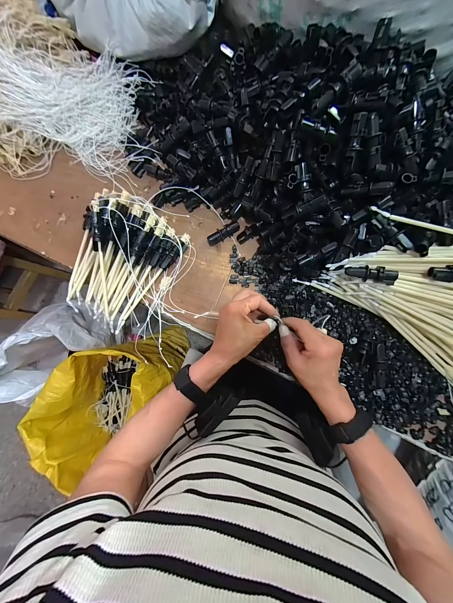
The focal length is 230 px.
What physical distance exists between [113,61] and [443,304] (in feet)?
2.477

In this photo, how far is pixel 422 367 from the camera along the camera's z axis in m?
0.379

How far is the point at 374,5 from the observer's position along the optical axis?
11.67 inches

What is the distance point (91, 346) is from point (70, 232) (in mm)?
393

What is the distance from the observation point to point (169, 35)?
0.423 metres

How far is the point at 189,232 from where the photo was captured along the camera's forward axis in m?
0.467

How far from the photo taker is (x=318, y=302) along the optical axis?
1.326ft

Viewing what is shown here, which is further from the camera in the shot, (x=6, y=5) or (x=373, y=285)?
(x=6, y=5)

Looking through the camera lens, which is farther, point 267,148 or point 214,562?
point 267,148

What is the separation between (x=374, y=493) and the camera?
0.942 feet

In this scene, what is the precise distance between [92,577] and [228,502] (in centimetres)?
9.8

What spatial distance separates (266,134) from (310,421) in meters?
0.445

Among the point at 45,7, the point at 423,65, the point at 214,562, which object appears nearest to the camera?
the point at 214,562

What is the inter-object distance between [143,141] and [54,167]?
0.707 ft

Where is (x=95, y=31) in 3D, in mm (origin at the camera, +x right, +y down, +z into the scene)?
(-255, -526, 449)

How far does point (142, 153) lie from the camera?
469 millimetres

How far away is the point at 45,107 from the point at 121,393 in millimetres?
777

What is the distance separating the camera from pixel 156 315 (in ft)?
1.421

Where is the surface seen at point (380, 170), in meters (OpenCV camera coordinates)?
(0.227, -0.192, 0.338)

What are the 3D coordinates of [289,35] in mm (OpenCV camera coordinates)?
(95, -403, 348)

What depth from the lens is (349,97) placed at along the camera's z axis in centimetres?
31.2

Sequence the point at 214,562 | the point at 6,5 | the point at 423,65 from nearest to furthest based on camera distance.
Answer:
the point at 214,562, the point at 423,65, the point at 6,5

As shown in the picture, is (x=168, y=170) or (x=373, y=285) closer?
(x=373, y=285)
